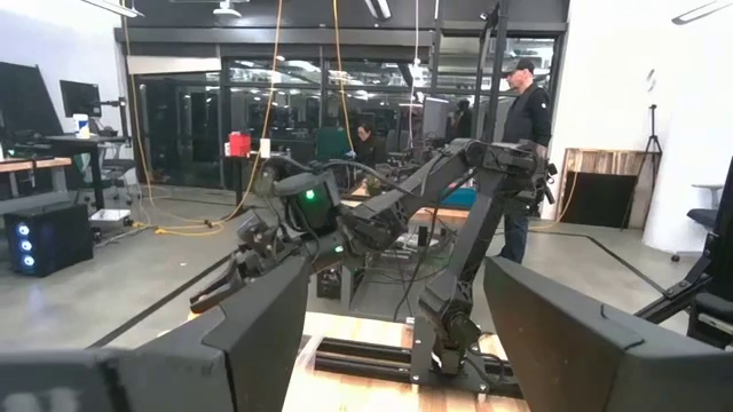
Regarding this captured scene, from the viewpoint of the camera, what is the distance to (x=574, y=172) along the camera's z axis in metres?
4.687

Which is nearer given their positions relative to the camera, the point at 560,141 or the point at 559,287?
the point at 559,287

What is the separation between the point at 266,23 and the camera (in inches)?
178.27

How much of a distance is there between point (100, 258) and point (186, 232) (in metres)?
0.870

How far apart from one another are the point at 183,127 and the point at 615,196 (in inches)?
221.93

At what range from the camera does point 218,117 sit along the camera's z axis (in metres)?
4.755

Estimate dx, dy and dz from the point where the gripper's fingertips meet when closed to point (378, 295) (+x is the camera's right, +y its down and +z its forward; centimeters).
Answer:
(5.8, 59.3, 252.7)

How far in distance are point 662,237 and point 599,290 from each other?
1.574 metres

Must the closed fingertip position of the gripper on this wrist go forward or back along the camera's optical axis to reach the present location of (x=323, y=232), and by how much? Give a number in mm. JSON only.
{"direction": "forward", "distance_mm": 390}

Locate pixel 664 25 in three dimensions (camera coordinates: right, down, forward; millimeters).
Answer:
(3232, -2010, 4012)

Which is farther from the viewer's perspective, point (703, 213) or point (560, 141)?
point (560, 141)

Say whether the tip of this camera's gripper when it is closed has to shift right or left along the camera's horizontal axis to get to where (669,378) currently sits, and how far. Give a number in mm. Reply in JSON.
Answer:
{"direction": "right", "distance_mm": 31}

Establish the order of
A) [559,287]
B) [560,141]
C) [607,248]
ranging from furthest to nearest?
[560,141] > [607,248] > [559,287]

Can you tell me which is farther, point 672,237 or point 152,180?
point 152,180

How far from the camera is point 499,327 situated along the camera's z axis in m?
0.097

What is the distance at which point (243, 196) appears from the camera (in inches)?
187.36

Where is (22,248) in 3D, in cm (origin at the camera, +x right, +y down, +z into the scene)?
(-257.6, 29.3, 273.0)

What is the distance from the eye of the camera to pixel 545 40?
14.830 feet

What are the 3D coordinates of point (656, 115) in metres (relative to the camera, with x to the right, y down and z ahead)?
(3.331, -1.095, 4.247)

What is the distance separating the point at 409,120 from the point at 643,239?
3.127m

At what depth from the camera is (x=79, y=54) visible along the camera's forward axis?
4.481 m

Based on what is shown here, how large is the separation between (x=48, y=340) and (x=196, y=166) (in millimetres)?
3191

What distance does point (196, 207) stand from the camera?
15.959 ft

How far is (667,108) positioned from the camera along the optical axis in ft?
13.707

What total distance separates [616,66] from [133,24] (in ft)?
19.635

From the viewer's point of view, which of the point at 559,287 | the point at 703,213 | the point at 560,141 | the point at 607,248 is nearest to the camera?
the point at 559,287

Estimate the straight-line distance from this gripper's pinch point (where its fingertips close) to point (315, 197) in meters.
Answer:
0.381
